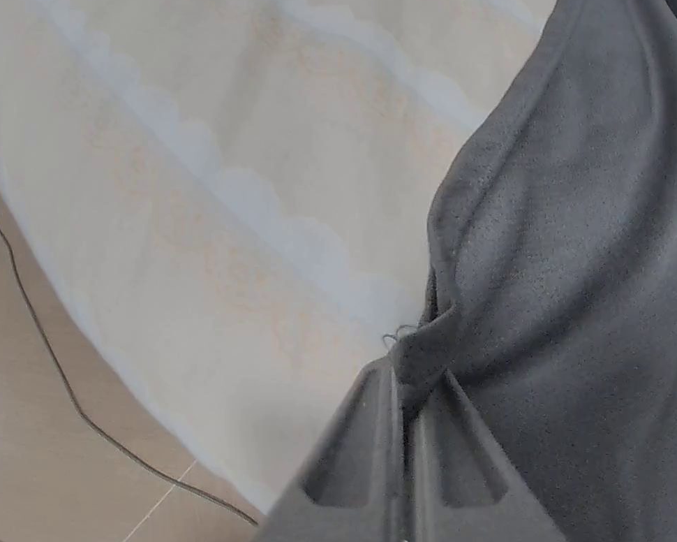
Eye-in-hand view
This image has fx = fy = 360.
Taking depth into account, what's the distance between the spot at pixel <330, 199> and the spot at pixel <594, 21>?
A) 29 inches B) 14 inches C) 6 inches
C
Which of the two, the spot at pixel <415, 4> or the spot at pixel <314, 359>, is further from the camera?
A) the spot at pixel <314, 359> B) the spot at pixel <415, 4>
B
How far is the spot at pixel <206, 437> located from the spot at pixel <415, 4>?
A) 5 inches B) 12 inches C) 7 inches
C
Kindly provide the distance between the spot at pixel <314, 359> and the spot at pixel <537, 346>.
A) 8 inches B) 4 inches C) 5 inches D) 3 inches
D
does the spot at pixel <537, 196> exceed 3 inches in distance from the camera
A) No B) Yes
B
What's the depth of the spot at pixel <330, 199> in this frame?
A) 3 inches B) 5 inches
B
